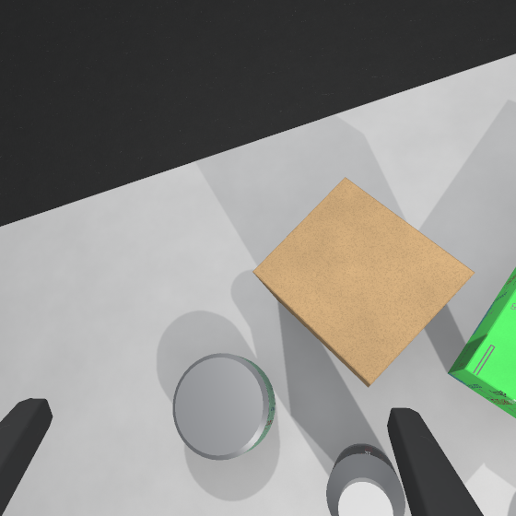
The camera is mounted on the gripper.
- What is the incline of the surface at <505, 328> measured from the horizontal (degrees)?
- Approx. 0 deg.
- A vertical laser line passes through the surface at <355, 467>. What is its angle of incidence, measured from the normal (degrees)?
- Approx. 63 deg.
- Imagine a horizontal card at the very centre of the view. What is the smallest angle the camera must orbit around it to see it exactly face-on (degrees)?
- Approx. 23 deg.
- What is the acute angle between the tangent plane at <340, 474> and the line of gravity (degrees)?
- Approx. 27 deg.
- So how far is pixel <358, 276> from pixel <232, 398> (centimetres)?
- Approx. 14.9cm.
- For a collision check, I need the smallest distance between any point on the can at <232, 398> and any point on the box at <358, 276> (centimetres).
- Approx. 5.5cm.
